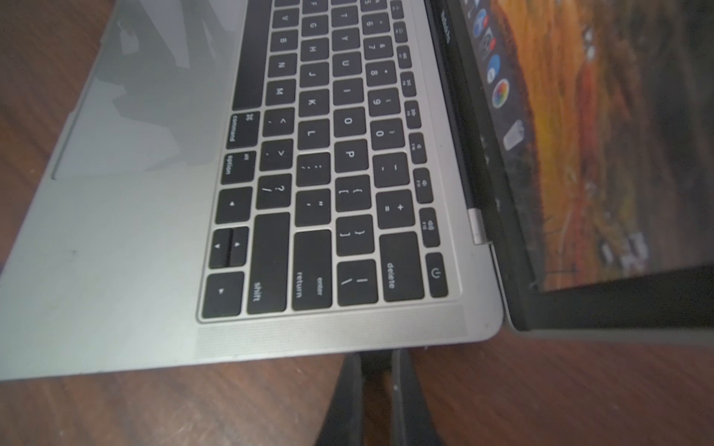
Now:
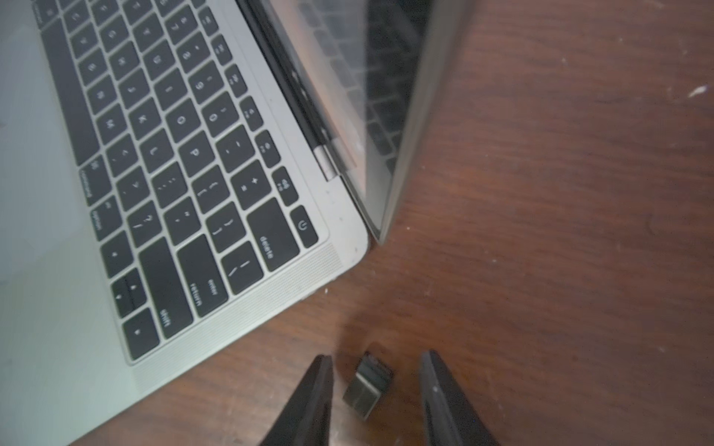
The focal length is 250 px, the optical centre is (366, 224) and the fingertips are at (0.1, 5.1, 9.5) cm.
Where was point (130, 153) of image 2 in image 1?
[287, 124]
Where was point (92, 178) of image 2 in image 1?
[241, 127]
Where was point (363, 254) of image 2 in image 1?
[492, 334]
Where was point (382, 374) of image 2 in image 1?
out of view
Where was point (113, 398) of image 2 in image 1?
[166, 349]
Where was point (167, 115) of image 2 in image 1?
[336, 110]
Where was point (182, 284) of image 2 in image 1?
[288, 267]
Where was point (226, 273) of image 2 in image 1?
[339, 279]
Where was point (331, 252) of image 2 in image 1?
[458, 314]
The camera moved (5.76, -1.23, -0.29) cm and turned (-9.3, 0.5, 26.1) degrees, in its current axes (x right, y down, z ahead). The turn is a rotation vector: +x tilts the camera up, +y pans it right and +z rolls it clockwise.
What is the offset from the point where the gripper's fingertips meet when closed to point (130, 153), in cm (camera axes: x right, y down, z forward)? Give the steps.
Match in image 1: (287, 124)
Lens distortion: small
Corrected for the turn = (287, 124) rotated by (9.3, -0.5, -26.1) degrees = (231, 125)
Shift in x = 231 - 130 = 101 px
Pixels from centre = 231 - 366 = -135 px
Depth = (focal length * move right - pixels from centre * move ahead) / shift = (250 * 5.76 - (-135) * (-0.29)) / 101 = (1440 - 39.15) / 101 = 1400.85 / 101 = 13.9 cm
Right of the camera ~ -13.2 cm
Down from the camera ~ -3.7 cm
Offset = (right, down, depth) - fingertips = (-13.2, -3.7, 13.9) - (0.1, 5.1, 9.5) = (-13.3, -8.8, 4.4) cm
Would closing now pinch that exact spot? no
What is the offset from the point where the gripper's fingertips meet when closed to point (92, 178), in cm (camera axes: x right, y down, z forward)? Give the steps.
Match in image 1: (241, 127)
Lens distortion: small
Corrected for the turn = (241, 127) rotated by (9.3, -0.5, -26.1) degrees = (189, 150)
Shift in x = 189 - 92 = 97 px
Pixels from centre = 189 - 366 = -177 px
Depth = (focal length * move right - pixels from centre * move ahead) / shift = (250 * 5.76 - (-177) * (-0.29)) / 97 = (1440 - 51.33) / 97 = 1388.67 / 97 = 14.3 cm
Right of the camera ~ -15.8 cm
Down from the camera ~ -2.4 cm
Offset = (right, down, depth) - fingertips = (-15.8, -2.4, 14.3) - (0.1, 5.1, 9.5) = (-15.9, -7.5, 4.8) cm
Would closing now pinch that exact spot? no
